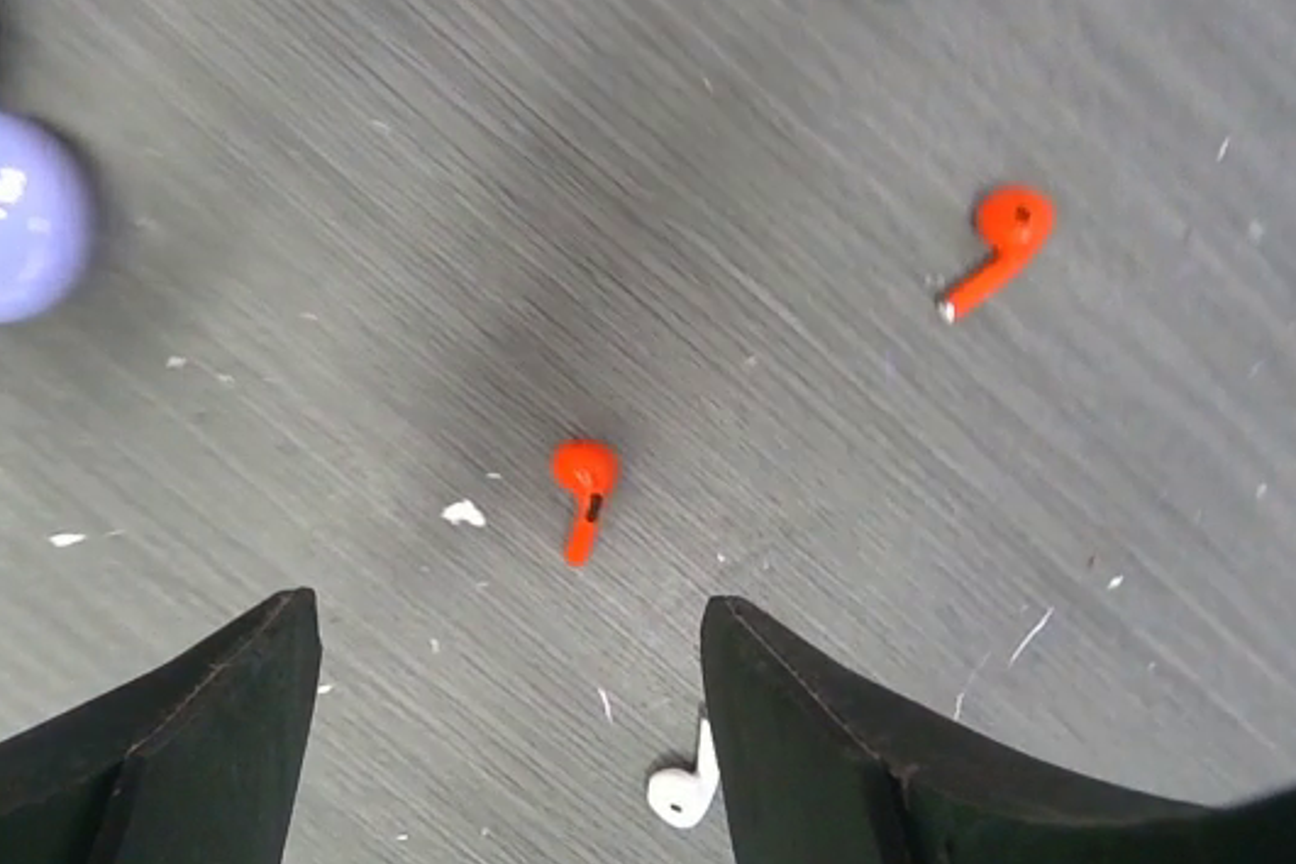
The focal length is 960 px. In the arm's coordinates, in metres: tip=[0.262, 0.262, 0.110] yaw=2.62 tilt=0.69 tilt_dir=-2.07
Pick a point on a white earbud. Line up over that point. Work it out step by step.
White earbud: at (677, 792)
Going straight down, the gripper lands at: (522, 496)
Offset right in the picture ≈ 0.041 m
Offset up in the picture ≈ -0.079 m
Picture right, in the arm's axes = (cos(yaw), sin(yaw)) = (cos(2.62), sin(2.62)) = (-0.867, 0.498)
Picture up, in the arm's axes = (-sin(yaw), cos(yaw)) = (-0.498, -0.867)
Move = offset right · picture right + offset up · picture up = 0.041 · (-0.867, 0.498) + (-0.079) · (-0.498, -0.867) = (0.004, 0.089) m
New position = tip + move = (0.262, 0.262) + (0.004, 0.089) = (0.266, 0.351) m
Length of the move = √(0.004² + 0.089²) = 0.089 m
Already lined up (within 0.02 m)? 0.089 ≥ 0.02, so no
